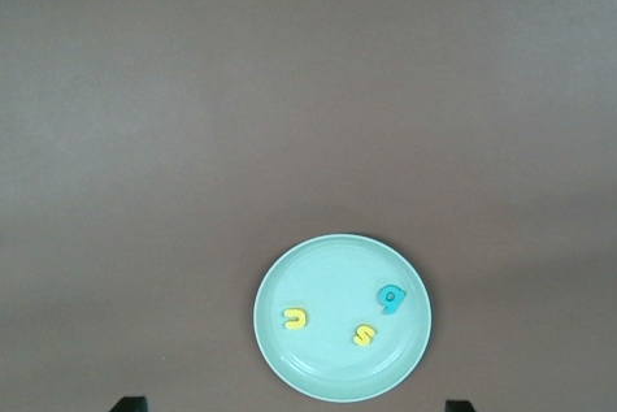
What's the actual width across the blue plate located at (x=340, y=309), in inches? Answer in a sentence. It measures about 7.8 in.
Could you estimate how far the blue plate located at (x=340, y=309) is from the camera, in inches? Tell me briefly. 22.8 in or so.
